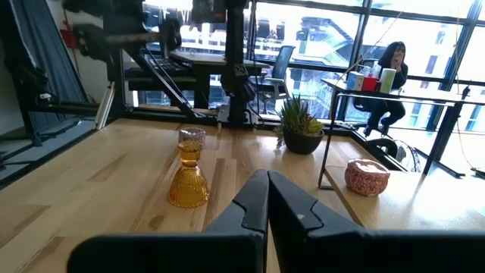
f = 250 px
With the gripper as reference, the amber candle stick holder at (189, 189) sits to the left.
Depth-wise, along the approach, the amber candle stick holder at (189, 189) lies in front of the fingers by 0.235 m.
